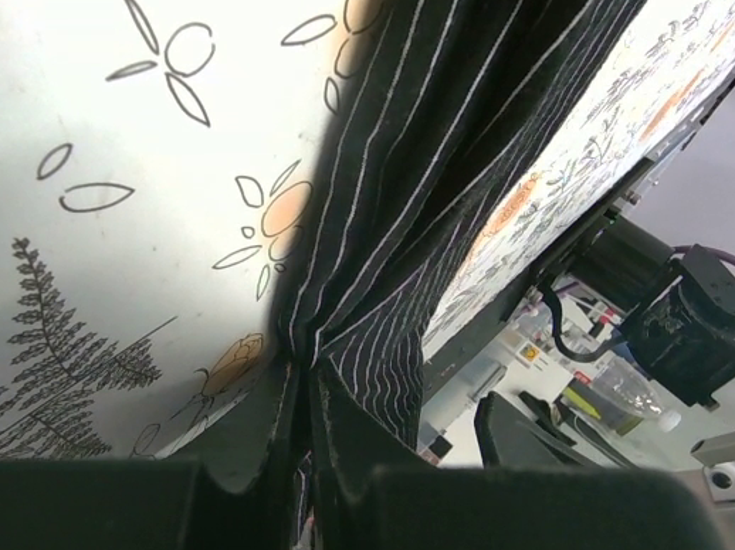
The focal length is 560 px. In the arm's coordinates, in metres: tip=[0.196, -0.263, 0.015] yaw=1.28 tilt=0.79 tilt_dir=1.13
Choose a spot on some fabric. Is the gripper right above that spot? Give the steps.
Fabric: pixel (495, 38)
Spot straight below the gripper: (290, 352)
Offset right in the picture ≈ 0.046 m
Offset up in the picture ≈ 0.076 m
Picture right, in the arm's axes = (cos(yaw), sin(yaw)) = (cos(1.28), sin(1.28)) = (0.287, 0.958)
Picture up, in the arm's axes = (-sin(yaw), cos(yaw)) = (-0.958, 0.287)
Move = offset right * picture right + offset up * picture up = 0.046 * (0.287, 0.958) + 0.076 * (-0.958, 0.287) = (-0.060, 0.066) m
Target = tip + move = (0.196, -0.263) + (-0.060, 0.066) = (0.136, -0.197) m
Length of the move = sqrt((-0.060)^2 + 0.066^2) = 0.089 m
Lined up (within 0.02 m)? 0.089 >= 0.02, so no
